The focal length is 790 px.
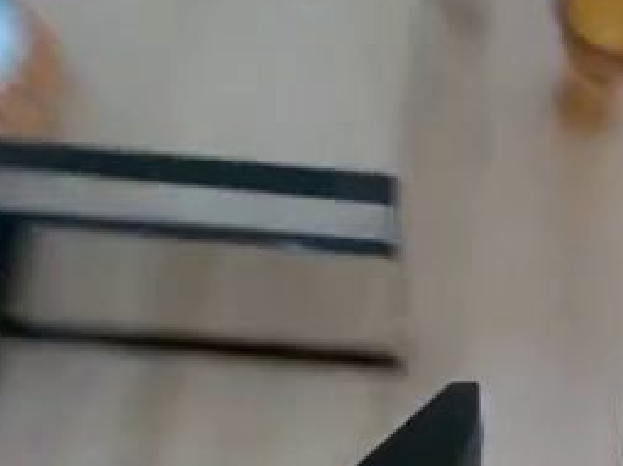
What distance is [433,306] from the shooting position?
16.65 inches

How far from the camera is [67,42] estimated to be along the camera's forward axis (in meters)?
0.334

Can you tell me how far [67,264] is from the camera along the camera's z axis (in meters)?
0.460

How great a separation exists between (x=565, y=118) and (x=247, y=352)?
230mm

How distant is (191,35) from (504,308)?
0.208m

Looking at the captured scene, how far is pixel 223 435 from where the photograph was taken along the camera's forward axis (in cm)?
40.7

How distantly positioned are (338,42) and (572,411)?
217 mm

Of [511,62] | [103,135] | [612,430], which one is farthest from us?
[511,62]

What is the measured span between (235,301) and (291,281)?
3.1cm

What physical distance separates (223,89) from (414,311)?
16.7 centimetres

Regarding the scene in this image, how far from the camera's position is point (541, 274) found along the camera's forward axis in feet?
1.388

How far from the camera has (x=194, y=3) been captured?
0.336 metres

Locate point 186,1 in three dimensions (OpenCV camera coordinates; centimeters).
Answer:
(-4.6, -9.1, 33.7)

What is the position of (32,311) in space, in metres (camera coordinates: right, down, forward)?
(-0.140, 0.042, 0.450)

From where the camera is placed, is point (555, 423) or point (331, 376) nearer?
point (555, 423)

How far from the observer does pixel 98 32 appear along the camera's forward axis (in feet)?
1.098

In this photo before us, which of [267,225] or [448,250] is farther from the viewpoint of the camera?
[448,250]

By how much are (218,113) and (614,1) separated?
0.719 feet

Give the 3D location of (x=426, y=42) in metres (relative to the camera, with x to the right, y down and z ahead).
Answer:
(0.073, -0.119, 0.500)

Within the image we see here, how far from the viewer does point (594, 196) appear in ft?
1.444

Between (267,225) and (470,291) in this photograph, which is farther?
(470,291)

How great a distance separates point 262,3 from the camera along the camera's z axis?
0.333m

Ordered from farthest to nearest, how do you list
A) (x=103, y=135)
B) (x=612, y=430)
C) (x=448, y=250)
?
1. (x=448, y=250)
2. (x=612, y=430)
3. (x=103, y=135)
